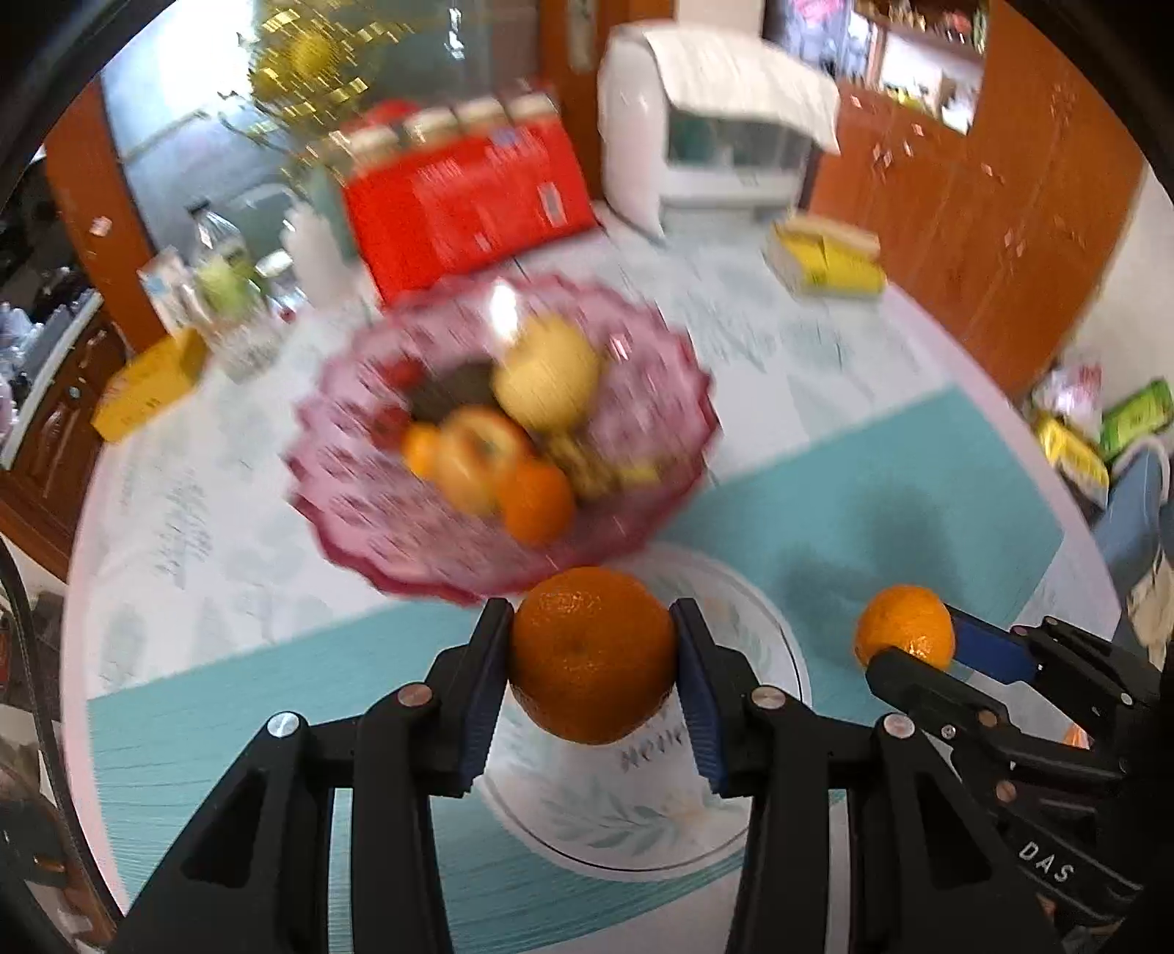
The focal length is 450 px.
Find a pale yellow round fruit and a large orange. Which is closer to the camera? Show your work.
Pale yellow round fruit: at (547, 375), depth ≈ 25.1 cm
Large orange: at (591, 654), depth ≈ 9.9 cm
Compare the depths: 9.9 < 25.1
Closer: large orange
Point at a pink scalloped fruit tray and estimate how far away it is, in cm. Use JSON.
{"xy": [646, 412], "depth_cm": 30.0}
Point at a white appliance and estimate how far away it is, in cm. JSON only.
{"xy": [712, 158], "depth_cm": 41.0}
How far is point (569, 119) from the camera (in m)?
0.464
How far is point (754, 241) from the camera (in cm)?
53.1
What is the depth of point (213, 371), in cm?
40.3
